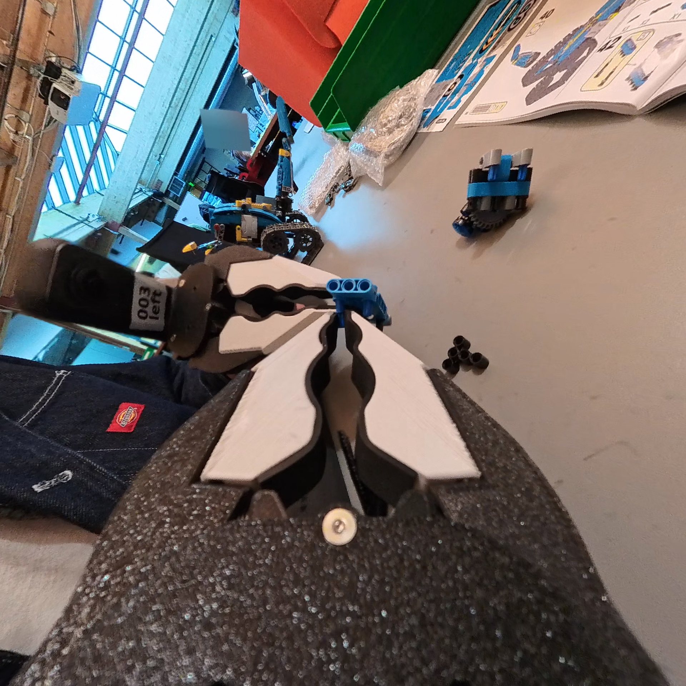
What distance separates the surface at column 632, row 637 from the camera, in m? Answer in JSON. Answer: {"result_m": 0.043}
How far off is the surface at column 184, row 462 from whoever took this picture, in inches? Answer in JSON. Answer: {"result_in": 2.6}
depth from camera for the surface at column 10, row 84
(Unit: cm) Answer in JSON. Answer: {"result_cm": 334.5}
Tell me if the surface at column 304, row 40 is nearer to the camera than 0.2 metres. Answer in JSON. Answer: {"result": false}
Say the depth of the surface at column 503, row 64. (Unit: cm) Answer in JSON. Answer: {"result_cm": 27.6}
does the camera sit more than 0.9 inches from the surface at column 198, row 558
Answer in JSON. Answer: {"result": true}
